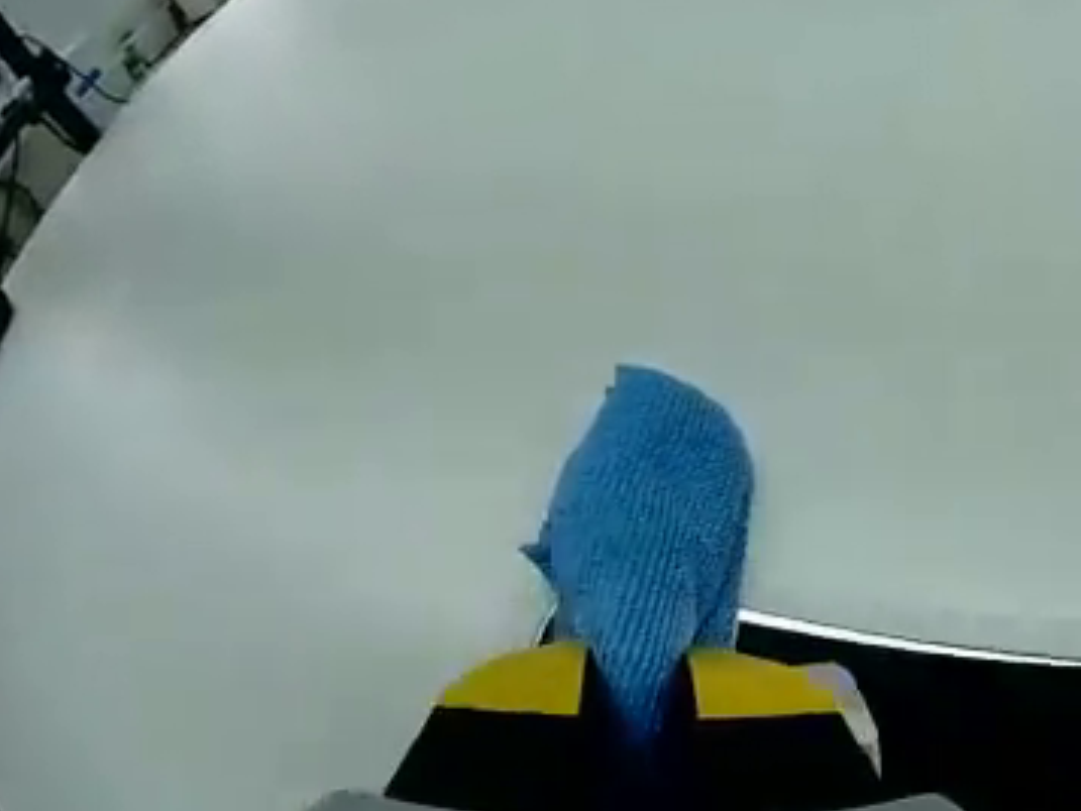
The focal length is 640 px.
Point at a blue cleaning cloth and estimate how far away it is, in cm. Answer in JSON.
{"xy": [643, 534], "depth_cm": 10.2}
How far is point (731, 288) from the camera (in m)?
0.177
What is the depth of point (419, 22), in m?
0.327
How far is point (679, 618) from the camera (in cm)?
9.5
